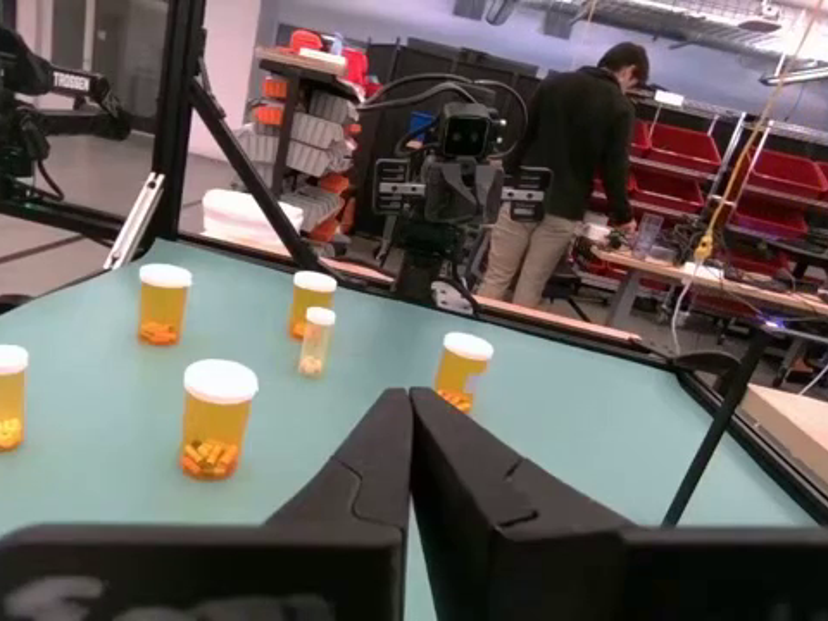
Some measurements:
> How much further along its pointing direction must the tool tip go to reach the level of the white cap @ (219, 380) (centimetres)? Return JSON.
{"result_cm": 21.3}
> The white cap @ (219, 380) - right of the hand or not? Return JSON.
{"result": false}
